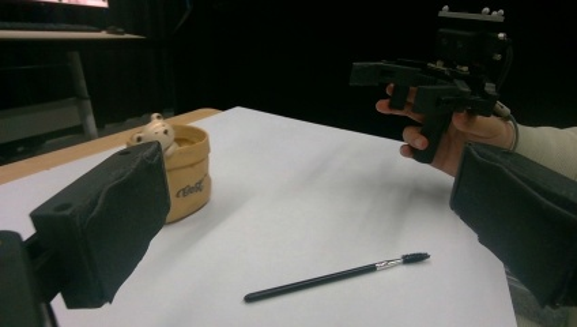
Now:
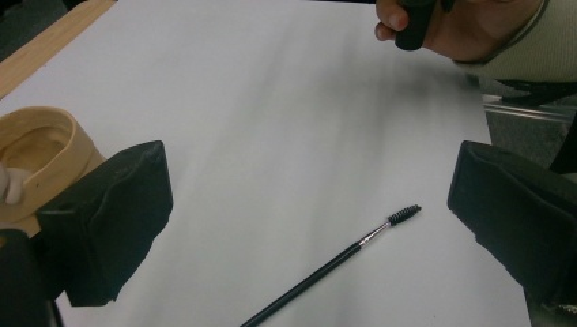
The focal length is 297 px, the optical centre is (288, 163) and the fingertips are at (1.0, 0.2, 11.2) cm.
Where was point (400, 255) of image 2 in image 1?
[409, 282]
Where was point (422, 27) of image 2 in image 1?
[435, 144]
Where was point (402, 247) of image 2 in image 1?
[411, 277]
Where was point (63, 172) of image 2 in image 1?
[193, 154]
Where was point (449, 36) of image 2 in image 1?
[454, 161]
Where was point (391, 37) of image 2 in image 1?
[410, 153]
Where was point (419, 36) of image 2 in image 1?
[431, 151]
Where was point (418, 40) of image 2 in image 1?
[430, 154]
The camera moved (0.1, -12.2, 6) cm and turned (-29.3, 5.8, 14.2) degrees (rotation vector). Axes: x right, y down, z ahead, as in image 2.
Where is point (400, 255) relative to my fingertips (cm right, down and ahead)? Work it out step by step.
In image 1: (409, 282)
Lens distortion: small
With the camera's turn undone = (409, 282) rotated by (29.3, -5.8, -14.2) degrees = (376, 97)
Disparity in y = 97 - 255 = -158 px
Pixels from centre = 97 - 163 = -66 px
Depth = (focal length * move down - pixels from centre * move ahead) / disparity = (297 * (-12.2) - (-66) * 6) / (-158) = (-3623.4 - (-396)) / (-158) = -3227.4 / (-158) = 20.4 cm
Right of the camera = (x - centre x) * depth / focal length = (400 - 288) * 20.4 / 297 = 7.7 cm
Down from the camera = (y - centre y) * depth / focal length = (255 - 163) * 20.4 / 297 = 6.3 cm
Offset = (right, down, depth) - fingertips = (7.7, 6.3, 20.4) - (1.0, 0.2, 11.2) = (6.7, 6.1, 9.2) cm
Would the fingertips close on that exact spot? no
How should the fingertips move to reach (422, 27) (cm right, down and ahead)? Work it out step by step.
In image 1: (435, 144)
Lens distortion: small
With the camera's turn undone = (435, 144) rotated by (29.3, -5.8, -14.2) degrees = (395, -65)
Disparity in y = -65 - 27 = -92 px
Pixels from centre = -65 - 163 = -228 px
Depth = (focal length * move down - pixels from centre * move ahead) / disparity = (297 * (-12.2) - (-228) * 6) / (-92) = (-3623.4 - (-1368)) / (-92) = -2255.4 / (-92) = 24.5 cm
Right of the camera ~ 11.2 cm
Down from the camera ~ -11.3 cm
Offset = (right, down, depth) - fingertips = (11.2, -11.3, 24.5) - (1.0, 0.2, 11.2) = (10.2, -11.5, 13.3) cm
Would the fingertips close on that exact spot? no
